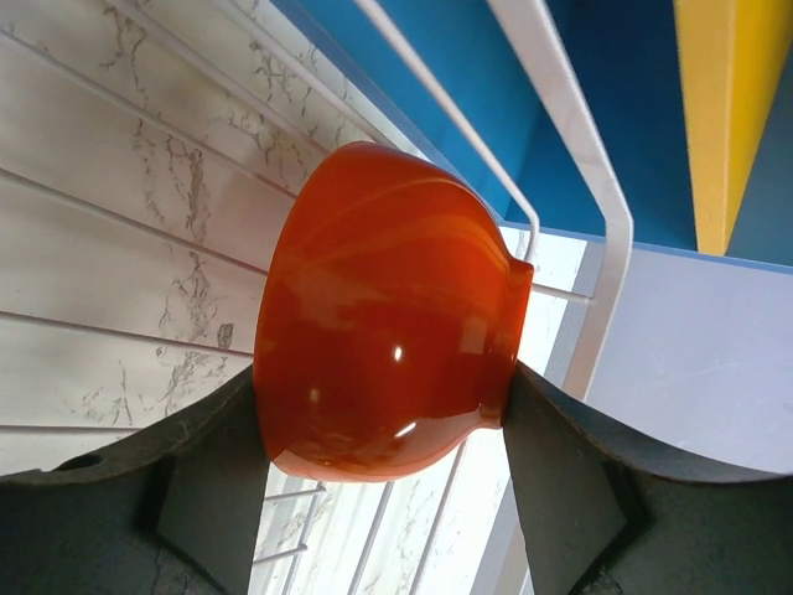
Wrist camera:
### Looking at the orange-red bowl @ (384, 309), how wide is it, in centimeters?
Roughly 6.5 centimeters.

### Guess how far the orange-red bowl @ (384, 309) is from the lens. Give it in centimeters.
That's 11.0 centimeters.

